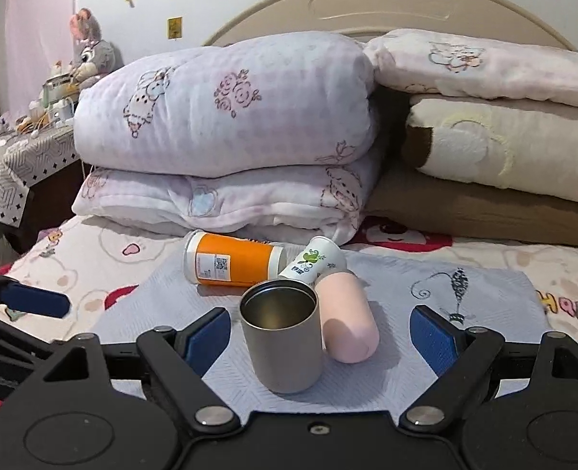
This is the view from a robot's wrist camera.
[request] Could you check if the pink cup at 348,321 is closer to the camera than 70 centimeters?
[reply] yep
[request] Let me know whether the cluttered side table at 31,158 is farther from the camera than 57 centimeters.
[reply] yep
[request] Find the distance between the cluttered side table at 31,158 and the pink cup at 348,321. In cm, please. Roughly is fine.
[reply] 126 centimeters
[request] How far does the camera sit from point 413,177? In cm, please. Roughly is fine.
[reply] 62 centimeters
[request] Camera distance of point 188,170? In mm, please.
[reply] 637 millimeters
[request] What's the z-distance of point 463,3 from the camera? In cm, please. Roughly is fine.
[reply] 73 centimeters
